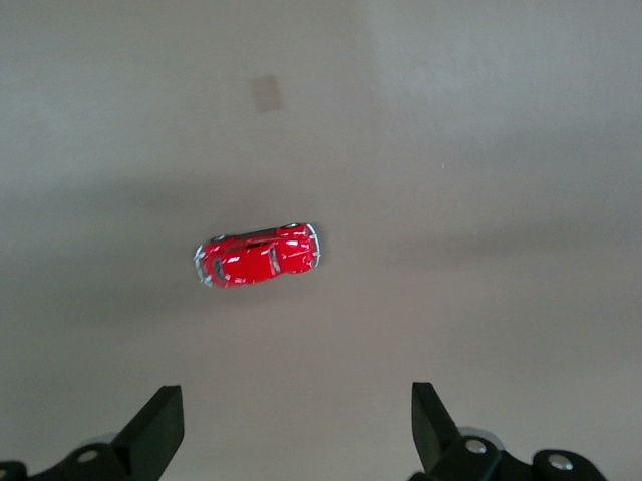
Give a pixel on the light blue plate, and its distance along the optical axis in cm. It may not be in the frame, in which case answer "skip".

skip

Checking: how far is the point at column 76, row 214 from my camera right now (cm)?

It's 35.7 cm away.

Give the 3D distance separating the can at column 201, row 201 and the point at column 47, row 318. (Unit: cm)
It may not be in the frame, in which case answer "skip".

skip

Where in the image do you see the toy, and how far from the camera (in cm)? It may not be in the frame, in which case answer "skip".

column 258, row 256, 35.8 cm

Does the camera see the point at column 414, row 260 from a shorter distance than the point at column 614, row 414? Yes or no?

Yes

